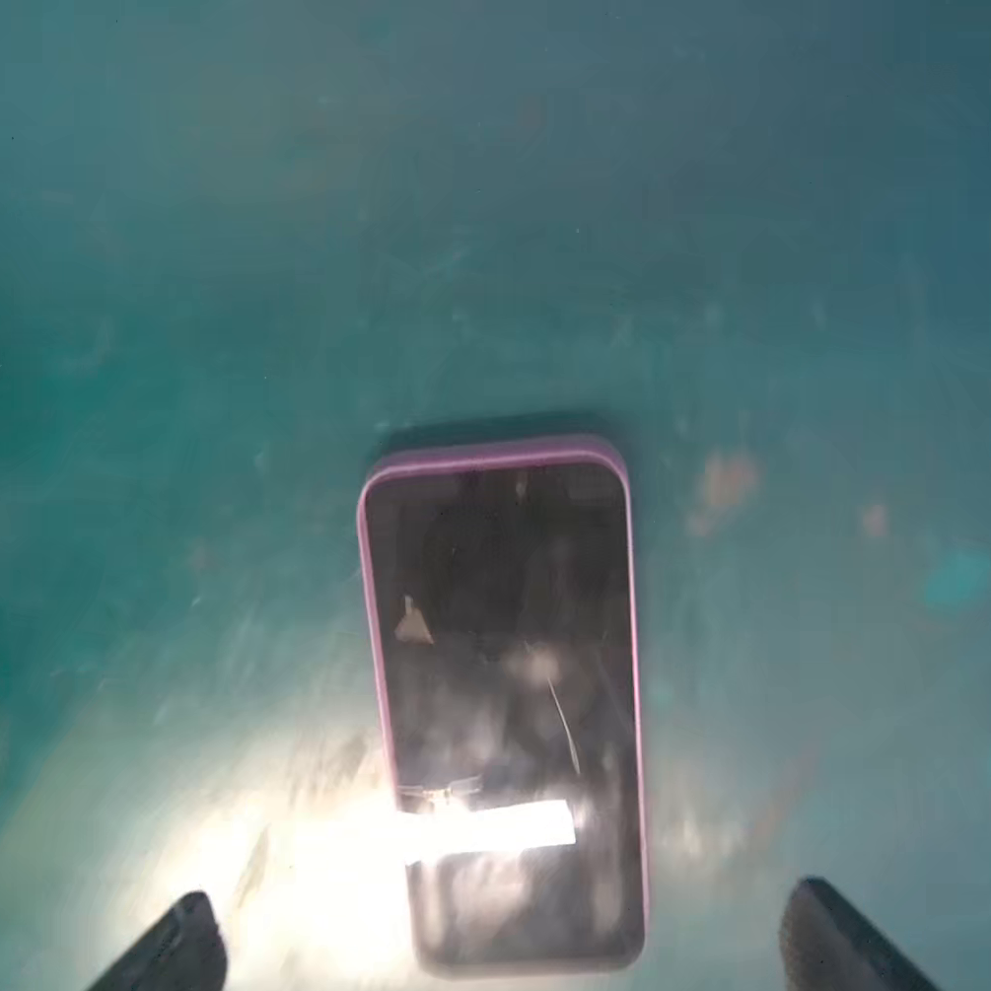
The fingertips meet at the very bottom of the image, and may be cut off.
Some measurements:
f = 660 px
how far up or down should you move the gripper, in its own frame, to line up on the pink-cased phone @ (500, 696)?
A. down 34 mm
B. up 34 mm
A.
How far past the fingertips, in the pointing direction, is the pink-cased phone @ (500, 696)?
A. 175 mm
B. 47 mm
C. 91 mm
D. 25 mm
C.
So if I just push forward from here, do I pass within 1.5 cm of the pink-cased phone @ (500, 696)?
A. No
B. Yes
A.
